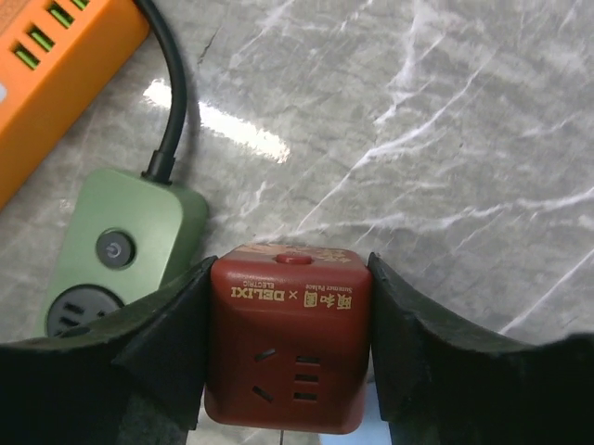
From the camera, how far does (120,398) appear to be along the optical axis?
72 mm

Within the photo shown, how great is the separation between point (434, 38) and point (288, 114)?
0.251ft

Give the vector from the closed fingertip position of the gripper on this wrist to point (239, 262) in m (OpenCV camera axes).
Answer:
(-0.016, -0.004, -0.028)

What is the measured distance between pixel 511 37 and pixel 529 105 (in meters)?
0.032

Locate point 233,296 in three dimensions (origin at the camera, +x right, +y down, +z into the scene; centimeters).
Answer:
(-2.3, 2.4, 11.8)

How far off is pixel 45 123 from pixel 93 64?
3.4cm

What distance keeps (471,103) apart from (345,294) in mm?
115

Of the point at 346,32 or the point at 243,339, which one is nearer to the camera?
the point at 243,339

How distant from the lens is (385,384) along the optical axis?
111 millimetres

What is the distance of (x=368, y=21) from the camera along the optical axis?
0.554ft

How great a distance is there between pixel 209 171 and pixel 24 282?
0.110 metres

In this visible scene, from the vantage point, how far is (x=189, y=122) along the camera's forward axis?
6.87 inches

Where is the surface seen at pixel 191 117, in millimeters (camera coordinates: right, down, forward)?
(-54, -49, 174)

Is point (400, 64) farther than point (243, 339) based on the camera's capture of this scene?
Yes

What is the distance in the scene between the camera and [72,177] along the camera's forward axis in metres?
0.178

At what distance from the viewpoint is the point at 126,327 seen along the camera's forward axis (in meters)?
0.079

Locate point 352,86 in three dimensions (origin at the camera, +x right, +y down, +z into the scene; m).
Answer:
(0.023, -0.063, 0.171)

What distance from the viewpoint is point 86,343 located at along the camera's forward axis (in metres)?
0.064

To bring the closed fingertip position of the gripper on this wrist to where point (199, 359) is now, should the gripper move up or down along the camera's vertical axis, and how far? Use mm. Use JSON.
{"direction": "down", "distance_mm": 28}

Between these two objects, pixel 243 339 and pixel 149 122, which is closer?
pixel 243 339

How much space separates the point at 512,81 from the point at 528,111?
1.6 cm

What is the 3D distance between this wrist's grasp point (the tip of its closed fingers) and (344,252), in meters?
0.025

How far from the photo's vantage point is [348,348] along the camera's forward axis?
0.117m

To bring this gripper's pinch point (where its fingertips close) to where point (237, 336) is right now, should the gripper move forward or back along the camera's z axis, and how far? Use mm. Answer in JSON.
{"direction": "back", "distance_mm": 31}

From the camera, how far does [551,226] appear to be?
0.171m
